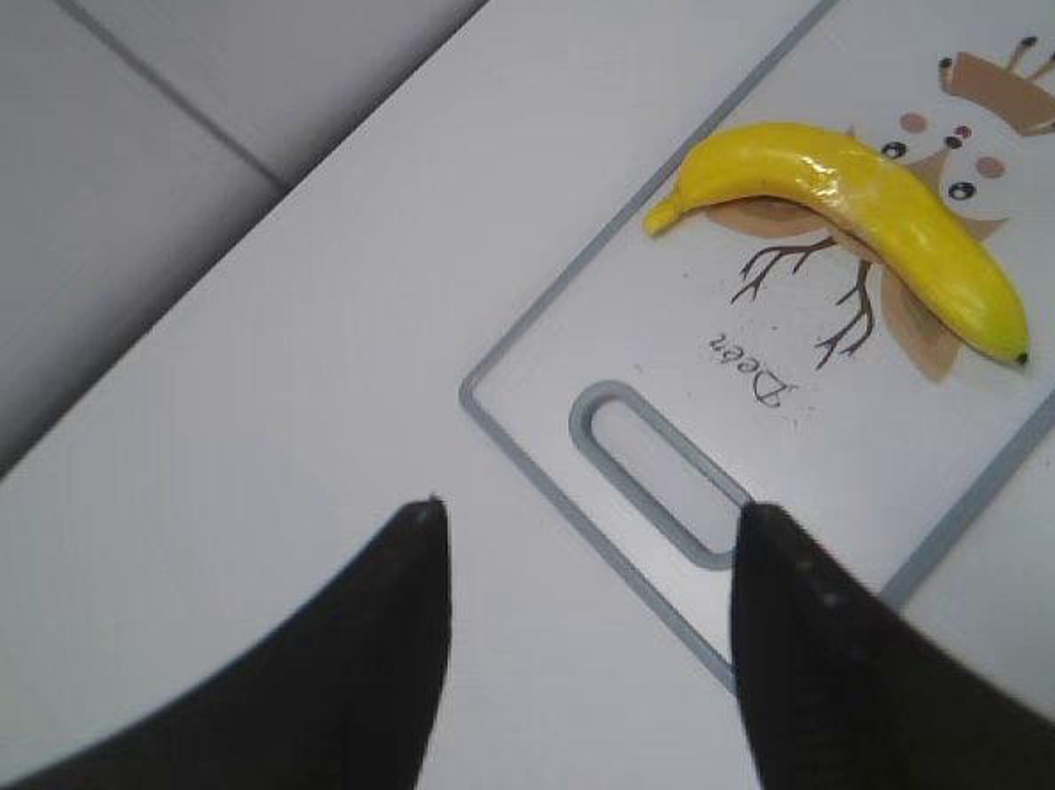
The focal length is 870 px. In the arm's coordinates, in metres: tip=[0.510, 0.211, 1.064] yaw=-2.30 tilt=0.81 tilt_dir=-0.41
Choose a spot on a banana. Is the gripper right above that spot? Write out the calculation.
Banana: at (823, 169)
Going straight down, the gripper lands at: (794, 670)
Error right in the image ~ 0.036 m
Error up in the image ~ 0.218 m
Image right, in the arm's axes = (cos(yaw), sin(yaw)) = (cos(-2.30), sin(-2.30)) = (-0.666, -0.746)
Image up, in the arm's axes = (-sin(yaw), cos(yaw)) = (0.746, -0.666)
Move = error right * image right + error up * image up = 0.036 * (-0.666, -0.746) + 0.218 * (0.746, -0.666) = (0.139, -0.172) m
Goal = tip + move = (0.510, 0.211) + (0.139, -0.172) = (0.649, 0.039) m
Distance to move = sqrt(0.139**2 + (-0.172)**2) = 0.221 m
Lined up (within 0.02 m)? 0.221 >= 0.02, so no
